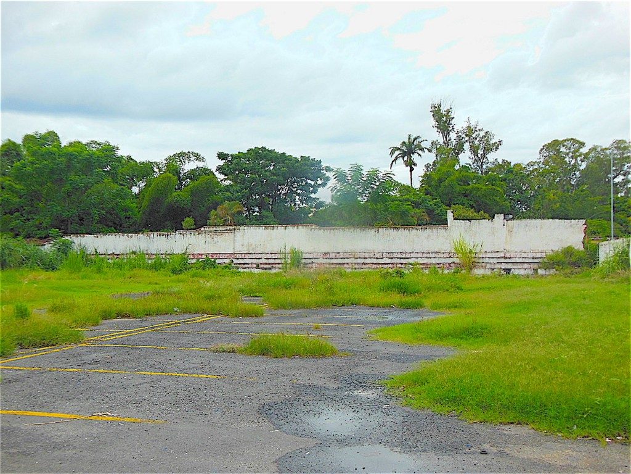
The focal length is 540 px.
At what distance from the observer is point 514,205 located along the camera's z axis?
44719 mm

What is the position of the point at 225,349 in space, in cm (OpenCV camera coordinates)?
(-157, 195, 947)

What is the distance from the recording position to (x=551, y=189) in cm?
4481

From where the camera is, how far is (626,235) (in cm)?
2853

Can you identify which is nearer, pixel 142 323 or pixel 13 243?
pixel 142 323

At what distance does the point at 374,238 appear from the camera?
2783 centimetres

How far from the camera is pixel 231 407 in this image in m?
6.21

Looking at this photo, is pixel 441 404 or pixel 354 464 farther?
pixel 441 404

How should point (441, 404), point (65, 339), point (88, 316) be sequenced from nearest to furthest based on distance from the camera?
point (441, 404) < point (65, 339) < point (88, 316)

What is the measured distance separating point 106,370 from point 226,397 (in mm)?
2440

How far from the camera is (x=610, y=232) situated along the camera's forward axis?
116ft

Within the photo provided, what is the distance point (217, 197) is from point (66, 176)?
1062 centimetres

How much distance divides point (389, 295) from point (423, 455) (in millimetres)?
13263

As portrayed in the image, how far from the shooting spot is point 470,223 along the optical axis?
2673 centimetres

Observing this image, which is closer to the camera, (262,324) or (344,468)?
(344,468)

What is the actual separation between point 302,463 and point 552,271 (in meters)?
23.3

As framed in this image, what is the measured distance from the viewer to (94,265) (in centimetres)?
2900

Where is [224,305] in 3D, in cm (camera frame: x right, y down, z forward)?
(-249, 186, 1489)

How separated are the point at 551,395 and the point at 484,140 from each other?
48.8 metres

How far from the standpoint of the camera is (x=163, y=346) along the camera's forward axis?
1005cm

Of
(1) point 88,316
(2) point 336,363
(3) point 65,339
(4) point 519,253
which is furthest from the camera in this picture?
(4) point 519,253

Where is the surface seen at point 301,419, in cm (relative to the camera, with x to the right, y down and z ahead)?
(-15, 193, 578)

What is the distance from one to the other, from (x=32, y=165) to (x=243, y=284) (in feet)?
69.8
